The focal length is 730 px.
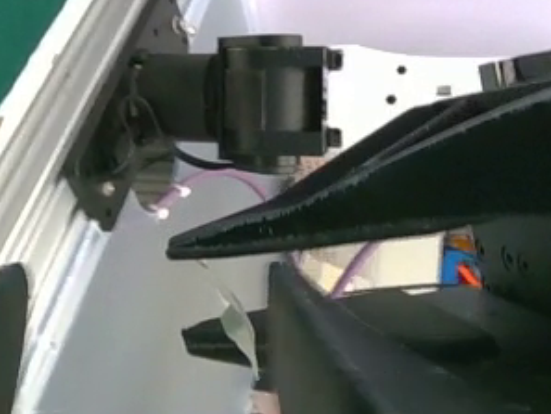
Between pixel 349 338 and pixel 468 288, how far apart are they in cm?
8.9

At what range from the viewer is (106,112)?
1.524ft

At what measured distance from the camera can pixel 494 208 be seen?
13.3 centimetres

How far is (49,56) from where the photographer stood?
40.6 centimetres

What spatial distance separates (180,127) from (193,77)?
3.5 centimetres

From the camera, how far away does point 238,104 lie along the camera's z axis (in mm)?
447

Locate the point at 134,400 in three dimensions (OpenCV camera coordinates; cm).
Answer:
(-10.9, 14.7, 55.7)

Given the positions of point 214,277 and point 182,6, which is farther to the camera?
point 214,277

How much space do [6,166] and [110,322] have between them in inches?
6.69

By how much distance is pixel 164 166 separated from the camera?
53.4 centimetres

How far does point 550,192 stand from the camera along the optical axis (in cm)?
12.4

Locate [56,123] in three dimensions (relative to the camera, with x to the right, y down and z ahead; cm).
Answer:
(-13.2, -5.0, 42.1)

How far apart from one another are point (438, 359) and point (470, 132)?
0.045m

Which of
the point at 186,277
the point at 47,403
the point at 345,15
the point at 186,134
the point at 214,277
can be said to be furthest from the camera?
the point at 345,15

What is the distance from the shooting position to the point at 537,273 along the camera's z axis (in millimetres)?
171

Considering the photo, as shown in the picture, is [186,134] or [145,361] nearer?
[186,134]

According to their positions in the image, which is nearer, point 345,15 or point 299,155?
point 299,155

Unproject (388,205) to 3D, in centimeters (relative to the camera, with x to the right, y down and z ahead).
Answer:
(2.2, -0.1, 14.6)

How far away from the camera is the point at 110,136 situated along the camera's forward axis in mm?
471

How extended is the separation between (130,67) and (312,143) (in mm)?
144

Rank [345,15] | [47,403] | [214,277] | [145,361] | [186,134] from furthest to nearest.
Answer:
[345,15] > [214,277] > [145,361] > [186,134] > [47,403]

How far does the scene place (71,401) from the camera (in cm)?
46.1

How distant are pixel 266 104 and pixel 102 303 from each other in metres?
0.179
